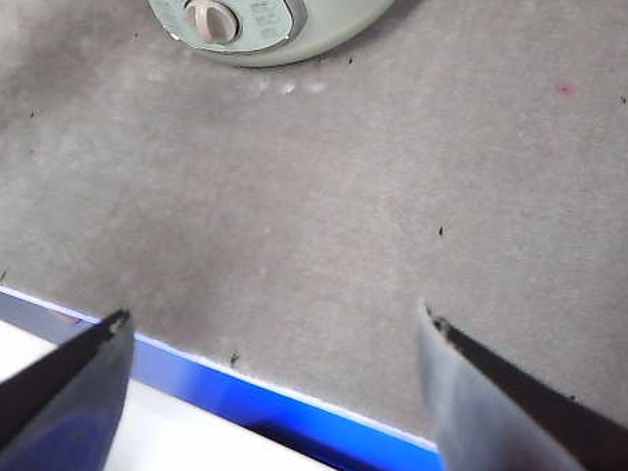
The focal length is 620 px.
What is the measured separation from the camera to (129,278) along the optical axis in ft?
1.527

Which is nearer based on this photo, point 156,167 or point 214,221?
point 214,221

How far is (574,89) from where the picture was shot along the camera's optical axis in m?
0.428

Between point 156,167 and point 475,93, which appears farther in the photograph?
point 156,167

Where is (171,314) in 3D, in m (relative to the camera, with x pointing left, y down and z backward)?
(0.102, 0.056, -0.444)

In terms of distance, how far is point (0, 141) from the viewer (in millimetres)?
556

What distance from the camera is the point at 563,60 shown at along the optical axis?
1.440 feet

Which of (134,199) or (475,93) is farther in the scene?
(134,199)

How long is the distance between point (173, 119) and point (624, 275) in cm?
35.1

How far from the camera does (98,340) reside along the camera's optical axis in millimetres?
109

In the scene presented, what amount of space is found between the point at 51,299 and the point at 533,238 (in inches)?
13.83

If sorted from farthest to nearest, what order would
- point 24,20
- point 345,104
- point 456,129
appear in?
point 24,20, point 345,104, point 456,129

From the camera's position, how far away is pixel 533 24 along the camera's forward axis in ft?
1.498

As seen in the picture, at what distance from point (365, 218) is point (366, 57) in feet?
0.454

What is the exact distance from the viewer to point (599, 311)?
1.218 feet

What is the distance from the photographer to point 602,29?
0.440 meters

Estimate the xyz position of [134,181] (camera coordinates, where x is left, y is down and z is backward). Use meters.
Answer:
(0.146, -0.044, -0.499)

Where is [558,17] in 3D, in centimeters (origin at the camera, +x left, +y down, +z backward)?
(-17.6, -15.8, -45.3)

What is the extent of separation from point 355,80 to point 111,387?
402 millimetres

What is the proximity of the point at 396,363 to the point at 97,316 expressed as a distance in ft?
0.733

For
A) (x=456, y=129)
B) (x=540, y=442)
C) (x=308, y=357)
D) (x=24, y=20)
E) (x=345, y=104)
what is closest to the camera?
(x=540, y=442)

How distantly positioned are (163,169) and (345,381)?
22.7 centimetres

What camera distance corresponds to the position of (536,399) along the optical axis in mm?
96
